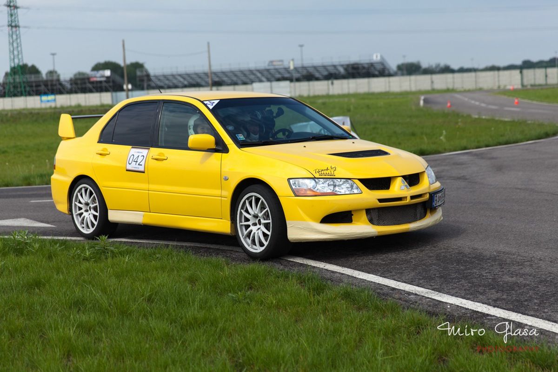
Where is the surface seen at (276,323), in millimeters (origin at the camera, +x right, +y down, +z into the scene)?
(-12, 818, 4359)

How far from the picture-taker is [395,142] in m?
21.7

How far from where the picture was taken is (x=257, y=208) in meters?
6.57

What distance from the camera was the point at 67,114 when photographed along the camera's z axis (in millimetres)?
8797

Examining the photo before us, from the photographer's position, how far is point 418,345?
3.91 meters

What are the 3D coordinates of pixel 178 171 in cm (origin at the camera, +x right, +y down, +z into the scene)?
(-99, -14, 721)

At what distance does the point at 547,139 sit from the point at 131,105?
46.3 feet

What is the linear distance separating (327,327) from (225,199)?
2765 mm

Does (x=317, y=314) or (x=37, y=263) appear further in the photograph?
(x=37, y=263)

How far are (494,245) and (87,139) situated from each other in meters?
4.63

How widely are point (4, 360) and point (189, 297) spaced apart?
1356 millimetres

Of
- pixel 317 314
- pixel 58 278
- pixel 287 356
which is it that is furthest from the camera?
pixel 58 278

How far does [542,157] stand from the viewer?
14.8m

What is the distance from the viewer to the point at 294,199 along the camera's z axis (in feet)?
20.7

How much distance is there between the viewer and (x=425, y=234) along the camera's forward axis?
24.4 ft

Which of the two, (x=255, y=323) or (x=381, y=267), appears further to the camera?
(x=381, y=267)

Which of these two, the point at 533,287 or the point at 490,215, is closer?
the point at 533,287

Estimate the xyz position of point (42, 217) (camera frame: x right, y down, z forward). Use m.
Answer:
(-3.24, 0.43, 10.01)

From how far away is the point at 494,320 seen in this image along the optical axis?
4406 mm

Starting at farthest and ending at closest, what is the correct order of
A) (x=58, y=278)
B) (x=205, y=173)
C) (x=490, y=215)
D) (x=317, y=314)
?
(x=490, y=215), (x=205, y=173), (x=58, y=278), (x=317, y=314)

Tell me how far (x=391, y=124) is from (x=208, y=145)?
2406 cm

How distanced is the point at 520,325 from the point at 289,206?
252cm

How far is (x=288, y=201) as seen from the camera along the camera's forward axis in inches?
249
